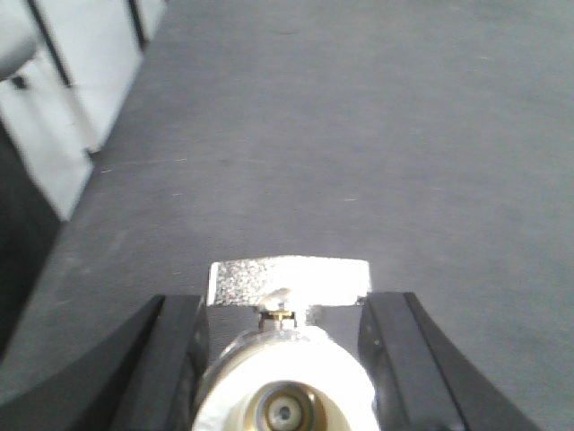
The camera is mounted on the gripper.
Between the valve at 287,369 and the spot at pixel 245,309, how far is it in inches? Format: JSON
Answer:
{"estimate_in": 9.4}
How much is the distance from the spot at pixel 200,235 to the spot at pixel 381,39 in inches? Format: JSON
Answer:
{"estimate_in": 14.9}
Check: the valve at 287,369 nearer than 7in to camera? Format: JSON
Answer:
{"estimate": true}
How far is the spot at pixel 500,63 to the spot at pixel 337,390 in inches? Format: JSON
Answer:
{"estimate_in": 22.8}
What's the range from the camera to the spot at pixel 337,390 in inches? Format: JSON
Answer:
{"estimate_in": 3.6}
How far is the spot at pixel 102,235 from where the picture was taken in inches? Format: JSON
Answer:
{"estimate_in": 15.4}
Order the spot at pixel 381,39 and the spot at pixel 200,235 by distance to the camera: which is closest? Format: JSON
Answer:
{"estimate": "spot at pixel 200,235"}
